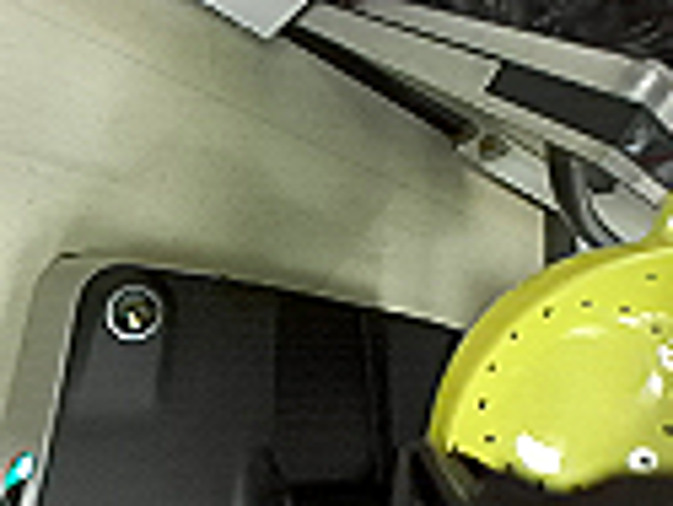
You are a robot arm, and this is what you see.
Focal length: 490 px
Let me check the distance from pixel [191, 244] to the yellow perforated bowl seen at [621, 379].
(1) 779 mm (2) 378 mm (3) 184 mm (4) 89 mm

1

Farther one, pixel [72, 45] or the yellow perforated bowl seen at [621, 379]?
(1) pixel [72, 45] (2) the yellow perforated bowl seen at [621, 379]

1

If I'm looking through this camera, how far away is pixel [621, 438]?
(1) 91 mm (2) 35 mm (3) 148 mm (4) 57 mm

3

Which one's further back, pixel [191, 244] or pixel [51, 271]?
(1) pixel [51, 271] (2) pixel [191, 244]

2

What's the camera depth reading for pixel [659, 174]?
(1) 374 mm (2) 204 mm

1

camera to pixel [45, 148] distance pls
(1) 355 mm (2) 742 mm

2

